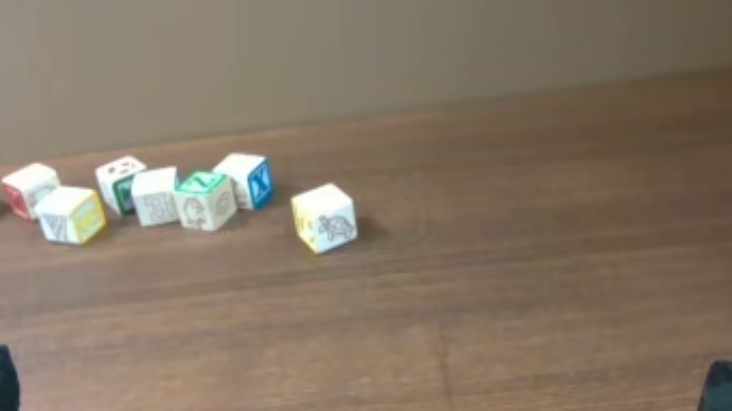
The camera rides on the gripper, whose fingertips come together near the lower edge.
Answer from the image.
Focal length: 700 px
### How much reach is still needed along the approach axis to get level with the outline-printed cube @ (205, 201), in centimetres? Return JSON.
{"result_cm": 35}

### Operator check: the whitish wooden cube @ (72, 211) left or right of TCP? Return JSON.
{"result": "left"}

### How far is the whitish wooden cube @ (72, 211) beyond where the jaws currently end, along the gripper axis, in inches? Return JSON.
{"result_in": 14}

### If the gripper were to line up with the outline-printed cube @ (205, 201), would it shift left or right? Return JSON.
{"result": "left"}

